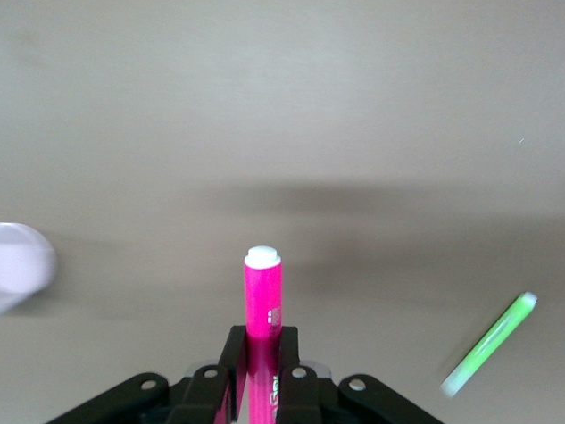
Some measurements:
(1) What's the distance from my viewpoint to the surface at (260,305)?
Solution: 14.3 cm.
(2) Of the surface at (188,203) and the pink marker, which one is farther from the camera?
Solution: The surface at (188,203).
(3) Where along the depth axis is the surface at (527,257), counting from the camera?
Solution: 33.3 cm.
